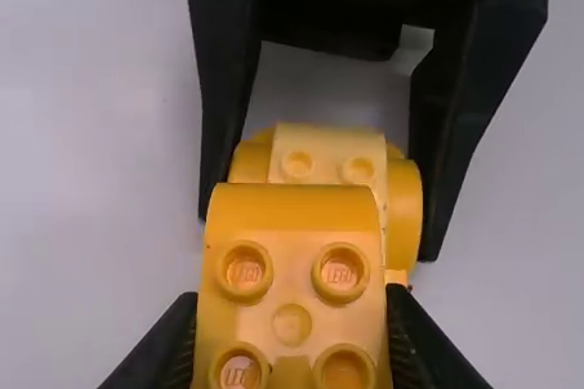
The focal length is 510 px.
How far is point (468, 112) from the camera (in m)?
0.136
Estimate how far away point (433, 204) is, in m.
0.141
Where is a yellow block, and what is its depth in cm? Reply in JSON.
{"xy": [292, 336], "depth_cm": 8.2}
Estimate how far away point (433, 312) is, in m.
0.154
